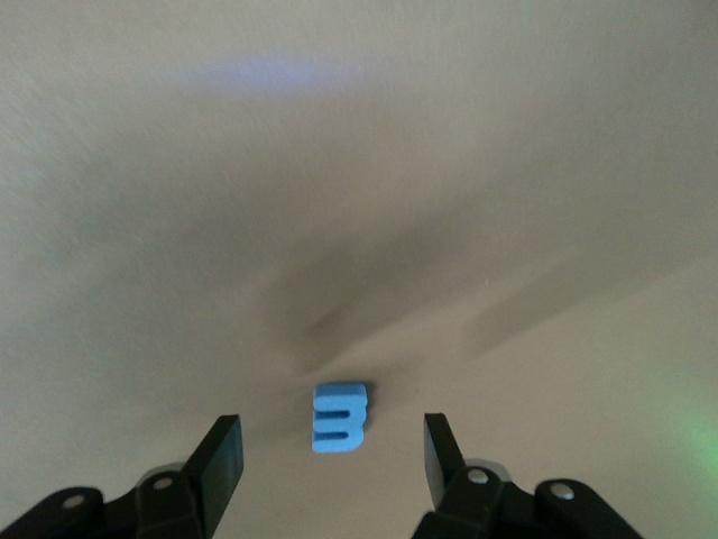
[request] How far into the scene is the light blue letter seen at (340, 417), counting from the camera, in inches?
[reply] That's 7.8 in.
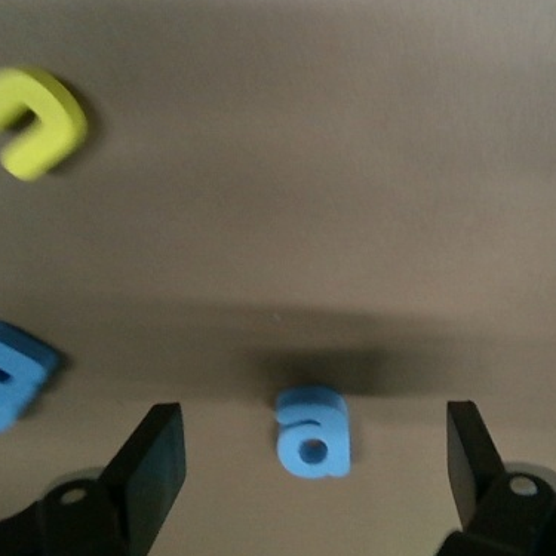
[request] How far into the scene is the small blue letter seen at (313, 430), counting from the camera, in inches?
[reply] That's 7.3 in.
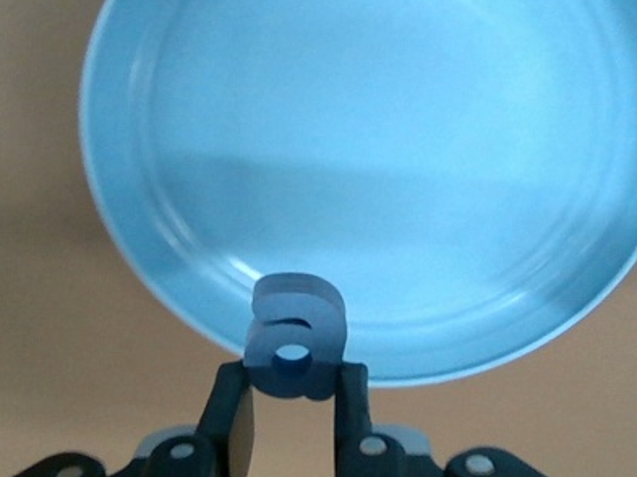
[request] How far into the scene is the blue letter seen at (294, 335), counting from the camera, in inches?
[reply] That's 5.8 in.
